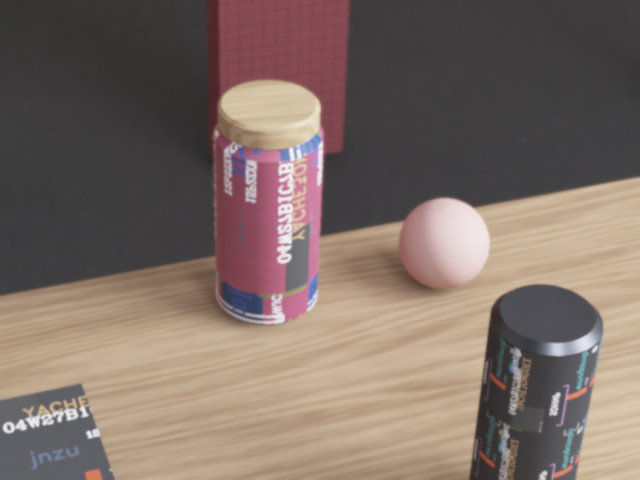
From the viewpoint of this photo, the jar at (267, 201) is 79.9 centimetres away.
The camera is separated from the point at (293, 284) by 83.8 centimetres.
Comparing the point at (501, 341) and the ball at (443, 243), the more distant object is the ball at (443, 243).
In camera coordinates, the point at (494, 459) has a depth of 68.7 centimetres.
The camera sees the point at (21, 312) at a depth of 86.1 centimetres.
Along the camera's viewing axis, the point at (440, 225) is 86.0 centimetres out.
